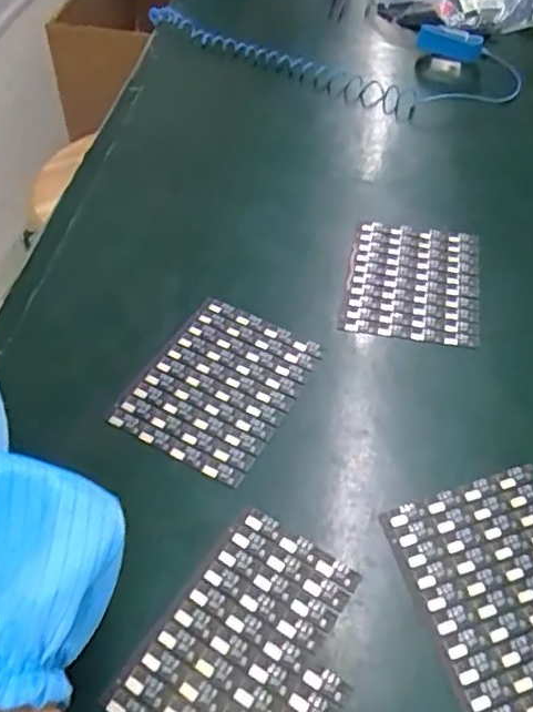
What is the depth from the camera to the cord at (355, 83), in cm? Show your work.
Opposite edges: (155, 26), (520, 74)
Actual span across the line of sight ≈ 34.2 cm
Span in pixels = √((520 − 155)² + (74 − 26)²) = 368 px
Focal length ≈ 680 px
Distance from the camera = focal length × actual span ÷ span in pixels = 680 × 34.2 ÷ 368 = 63.2 cm
